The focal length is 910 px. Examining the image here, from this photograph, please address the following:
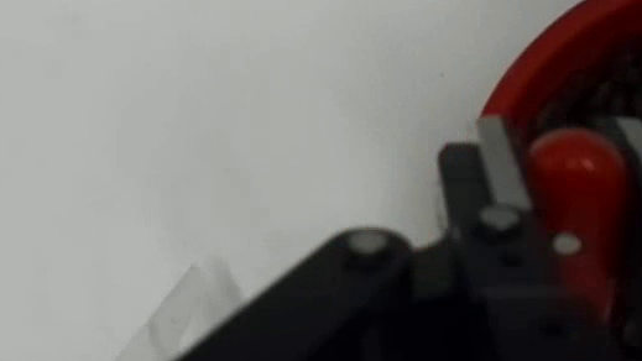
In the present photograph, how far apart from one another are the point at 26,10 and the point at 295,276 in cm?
27.9

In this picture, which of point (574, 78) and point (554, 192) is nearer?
point (554, 192)

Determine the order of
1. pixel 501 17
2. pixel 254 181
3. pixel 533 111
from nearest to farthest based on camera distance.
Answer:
pixel 533 111, pixel 501 17, pixel 254 181

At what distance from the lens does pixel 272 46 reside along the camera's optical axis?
33.1 cm

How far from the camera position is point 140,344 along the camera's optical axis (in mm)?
368

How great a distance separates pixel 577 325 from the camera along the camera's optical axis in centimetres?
10.0

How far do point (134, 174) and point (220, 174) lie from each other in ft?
0.12

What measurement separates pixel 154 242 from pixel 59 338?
0.06 meters

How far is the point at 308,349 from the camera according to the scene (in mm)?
103

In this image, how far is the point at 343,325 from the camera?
0.11m

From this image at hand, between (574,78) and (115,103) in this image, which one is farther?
(115,103)

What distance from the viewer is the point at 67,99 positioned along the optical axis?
1.193 feet

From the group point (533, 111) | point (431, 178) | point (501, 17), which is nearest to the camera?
point (533, 111)

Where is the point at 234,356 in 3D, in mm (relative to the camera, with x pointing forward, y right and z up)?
(103, -9, -19)

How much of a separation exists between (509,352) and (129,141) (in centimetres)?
28.1

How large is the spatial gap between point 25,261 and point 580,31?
0.830 ft

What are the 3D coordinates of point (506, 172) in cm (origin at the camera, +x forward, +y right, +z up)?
(14.4, 3.0, 0.1)

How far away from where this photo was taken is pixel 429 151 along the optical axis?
322mm

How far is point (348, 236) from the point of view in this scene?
0.400 ft

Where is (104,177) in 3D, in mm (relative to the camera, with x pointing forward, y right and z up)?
(367, -85, 2)

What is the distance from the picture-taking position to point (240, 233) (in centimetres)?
35.3

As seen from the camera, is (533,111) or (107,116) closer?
(533,111)

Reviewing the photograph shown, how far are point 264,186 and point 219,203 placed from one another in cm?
2.0
